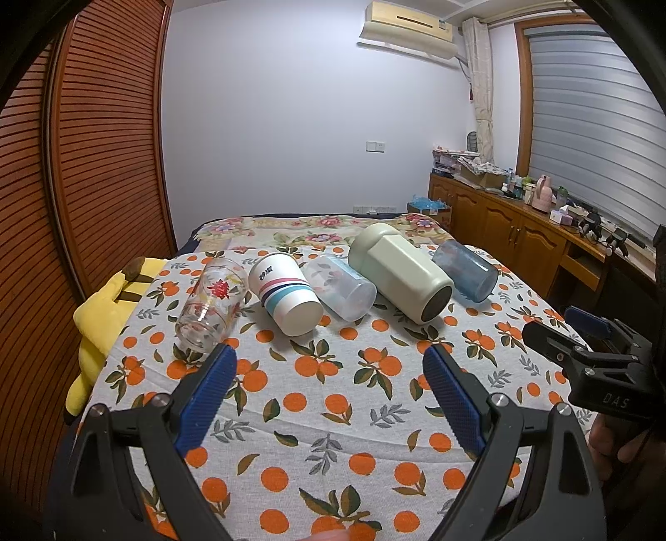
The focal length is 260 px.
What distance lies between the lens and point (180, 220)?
6.612ft

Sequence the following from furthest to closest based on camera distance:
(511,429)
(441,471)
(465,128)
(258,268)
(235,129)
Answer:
(465,128), (235,129), (258,268), (441,471), (511,429)

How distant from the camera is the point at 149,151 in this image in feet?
2.776

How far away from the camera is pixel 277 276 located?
28.0 centimetres

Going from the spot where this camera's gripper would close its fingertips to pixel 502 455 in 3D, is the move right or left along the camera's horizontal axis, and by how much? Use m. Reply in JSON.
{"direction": "right", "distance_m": 0.046}

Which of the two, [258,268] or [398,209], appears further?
[398,209]

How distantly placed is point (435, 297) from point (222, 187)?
2140mm

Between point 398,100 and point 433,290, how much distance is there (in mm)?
2276

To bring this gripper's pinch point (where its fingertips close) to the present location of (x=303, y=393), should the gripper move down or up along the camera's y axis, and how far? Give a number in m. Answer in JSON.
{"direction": "down", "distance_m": 0.072}

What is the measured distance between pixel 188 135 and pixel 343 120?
1325 millimetres

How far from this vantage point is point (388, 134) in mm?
1986

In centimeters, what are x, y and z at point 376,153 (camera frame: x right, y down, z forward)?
(40.2, -109.8, 206.4)

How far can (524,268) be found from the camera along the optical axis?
1255 mm

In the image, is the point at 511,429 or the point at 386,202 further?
the point at 386,202

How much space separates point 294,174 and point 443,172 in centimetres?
133.7

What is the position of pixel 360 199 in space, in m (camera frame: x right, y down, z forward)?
(0.262, -0.709, 2.266)

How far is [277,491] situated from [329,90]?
91.35 inches

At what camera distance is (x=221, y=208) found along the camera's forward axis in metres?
2.057

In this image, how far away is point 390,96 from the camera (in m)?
1.803

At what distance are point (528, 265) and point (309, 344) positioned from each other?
1.554 meters

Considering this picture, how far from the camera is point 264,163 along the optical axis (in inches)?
76.27

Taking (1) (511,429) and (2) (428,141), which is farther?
(2) (428,141)

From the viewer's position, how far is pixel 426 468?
15.0cm

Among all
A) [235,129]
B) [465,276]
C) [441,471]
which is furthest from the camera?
[235,129]

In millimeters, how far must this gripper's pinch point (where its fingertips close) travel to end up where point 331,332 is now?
163

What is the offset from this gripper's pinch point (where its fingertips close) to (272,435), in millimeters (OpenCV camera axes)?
(-48, 95, 45)

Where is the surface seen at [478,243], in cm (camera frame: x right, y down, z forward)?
(109.0, -24.7, 167.3)
